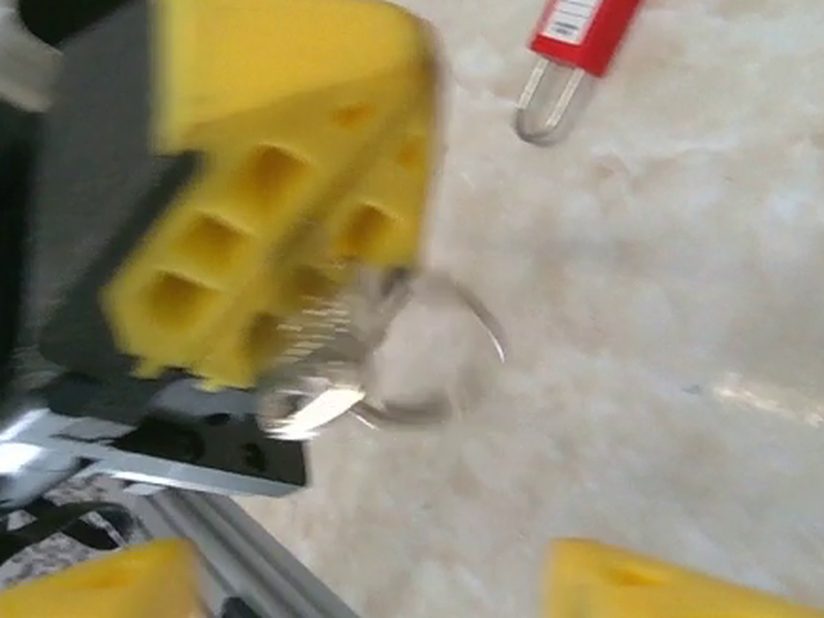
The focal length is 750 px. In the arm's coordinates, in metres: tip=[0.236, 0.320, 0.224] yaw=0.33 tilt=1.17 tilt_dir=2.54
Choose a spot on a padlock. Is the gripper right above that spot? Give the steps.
Padlock: at (590, 10)
Spot straight below the gripper: right of the image
Gap right in the image: about -0.078 m
Gap up in the image: about 0.245 m
Image right, in the arm's axes = (cos(yaw), sin(yaw)) = (cos(0.33), sin(0.33)) = (0.946, 0.324)
Image up, in the arm's axes = (-sin(yaw), cos(yaw)) = (-0.324, 0.946)
Move = gap right * image right + gap up * image up = -0.078 * (0.946, 0.324) + 0.245 * (-0.324, 0.946) = (-0.153, 0.206) m
Target = tip + move = (0.236, 0.320) + (-0.153, 0.206) = (0.083, 0.526) m
Length of the move = sqrt((-0.153)^2 + 0.206^2) = 0.257 m
Lined up (within 0.02 m)? 0.257 >= 0.02, so no
